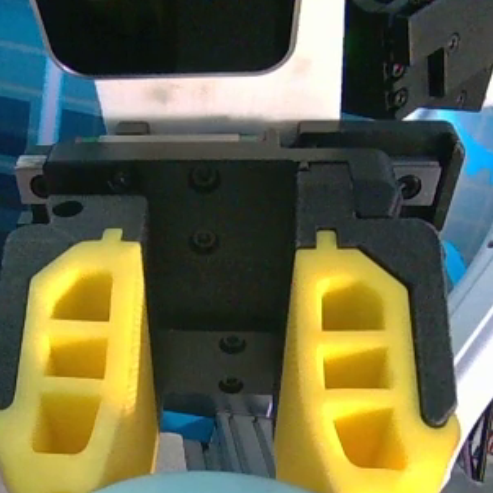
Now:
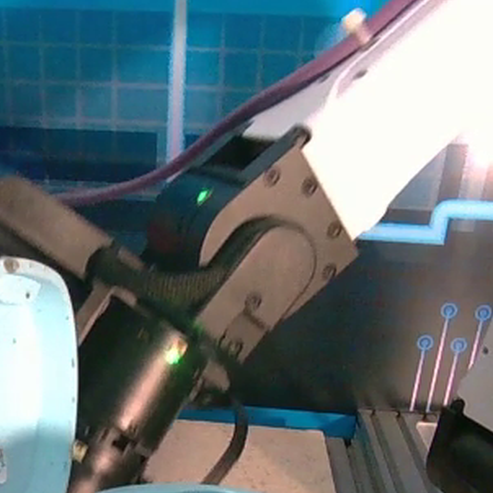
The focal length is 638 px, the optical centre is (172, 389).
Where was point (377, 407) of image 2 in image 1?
[236, 411]
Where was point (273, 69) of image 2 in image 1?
hidden
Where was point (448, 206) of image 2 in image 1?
hidden
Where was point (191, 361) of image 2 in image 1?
moved
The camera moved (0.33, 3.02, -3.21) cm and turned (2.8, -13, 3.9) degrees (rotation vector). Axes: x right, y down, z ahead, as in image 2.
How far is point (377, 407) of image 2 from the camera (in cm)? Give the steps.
In image 1: (236, 411)
Lens distortion: small
With the camera's turn undone = (236, 411) rotated by (-2.8, 13, -3.9) degrees = (391, 435)
Disparity in y = 435 - 407 = 28 px
Pixels from centre = 435 - 389 = 46 px
Depth = (focal length * move down - pixels from centre * move ahead) / disparity = (638 * 3.02 - 46 * (-3.21)) / 28 = (1926.76 - (-147.66)) / 28 = 2074.42 / 28 = 74.1 cm
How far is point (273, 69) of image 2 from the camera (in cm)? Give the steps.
In image 1: hidden, so can't triangulate
Depth by eye: about 62.0 cm
